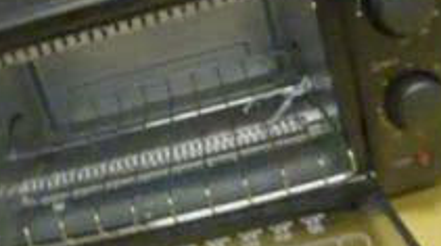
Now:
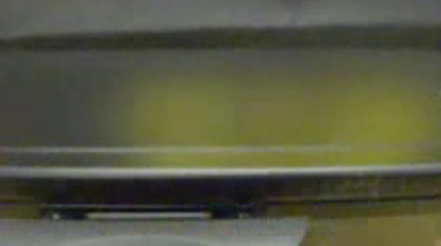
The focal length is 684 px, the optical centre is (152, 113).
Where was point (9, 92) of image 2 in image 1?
[6, 1]
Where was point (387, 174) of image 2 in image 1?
out of view
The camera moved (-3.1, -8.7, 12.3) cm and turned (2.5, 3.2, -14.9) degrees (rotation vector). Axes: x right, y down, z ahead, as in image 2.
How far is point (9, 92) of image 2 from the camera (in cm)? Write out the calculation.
Same point in image 1: (6, 1)
Lens distortion: too large to triangulate
Estimated depth ≈ 35.4 cm
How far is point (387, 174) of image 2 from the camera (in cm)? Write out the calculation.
Same point in image 1: out of view, so can't triangulate
Estimated depth ≈ 23.1 cm
